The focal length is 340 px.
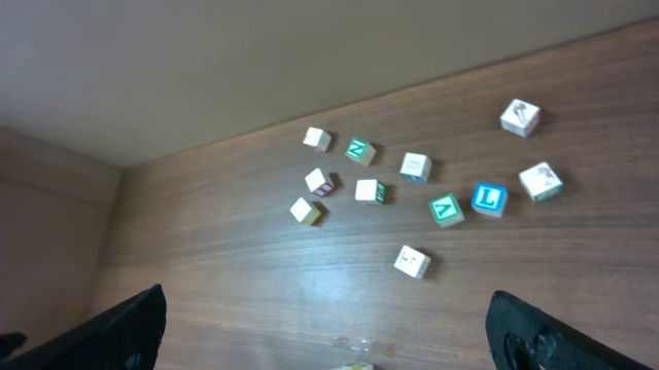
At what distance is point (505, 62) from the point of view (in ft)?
1.511

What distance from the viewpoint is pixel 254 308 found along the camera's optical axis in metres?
0.554

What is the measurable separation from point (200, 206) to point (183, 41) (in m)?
0.361

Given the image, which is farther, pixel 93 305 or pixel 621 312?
pixel 93 305

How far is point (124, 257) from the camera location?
0.809 m

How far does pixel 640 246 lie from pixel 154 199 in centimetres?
88.1

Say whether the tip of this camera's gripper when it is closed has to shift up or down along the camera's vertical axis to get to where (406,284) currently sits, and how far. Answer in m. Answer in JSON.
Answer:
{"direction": "down", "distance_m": 0.097}

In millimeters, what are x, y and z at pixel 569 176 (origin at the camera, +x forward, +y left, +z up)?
(379, -279, 9)

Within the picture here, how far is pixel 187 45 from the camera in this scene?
46.9cm

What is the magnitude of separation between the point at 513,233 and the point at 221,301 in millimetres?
481

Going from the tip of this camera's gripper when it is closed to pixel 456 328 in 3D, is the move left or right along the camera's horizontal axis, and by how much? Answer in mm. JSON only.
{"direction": "right", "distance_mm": 154}

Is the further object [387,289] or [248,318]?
[248,318]

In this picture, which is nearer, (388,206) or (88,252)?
(388,206)

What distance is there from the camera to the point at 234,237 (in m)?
0.631

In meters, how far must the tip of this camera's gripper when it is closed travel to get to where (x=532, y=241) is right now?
0.369

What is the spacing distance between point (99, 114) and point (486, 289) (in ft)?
2.468

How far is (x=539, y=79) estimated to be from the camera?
1.410 ft

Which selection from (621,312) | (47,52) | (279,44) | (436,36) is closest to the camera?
(621,312)

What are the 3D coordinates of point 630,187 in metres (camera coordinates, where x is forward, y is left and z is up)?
(0.347, -0.319, -0.004)

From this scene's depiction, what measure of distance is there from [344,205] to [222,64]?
0.284m

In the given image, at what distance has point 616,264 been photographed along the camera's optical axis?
13.15 inches

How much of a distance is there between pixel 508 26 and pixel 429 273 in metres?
0.322

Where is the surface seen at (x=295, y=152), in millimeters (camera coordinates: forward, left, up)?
(617, 58, 58)

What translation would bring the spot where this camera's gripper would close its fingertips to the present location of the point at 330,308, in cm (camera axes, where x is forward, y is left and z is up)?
(38.8, -0.5, -14.6)

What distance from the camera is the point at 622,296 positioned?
32.5 centimetres

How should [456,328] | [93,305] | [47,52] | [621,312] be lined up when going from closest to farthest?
[621,312], [456,328], [47,52], [93,305]

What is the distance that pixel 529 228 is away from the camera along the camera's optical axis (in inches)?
15.10
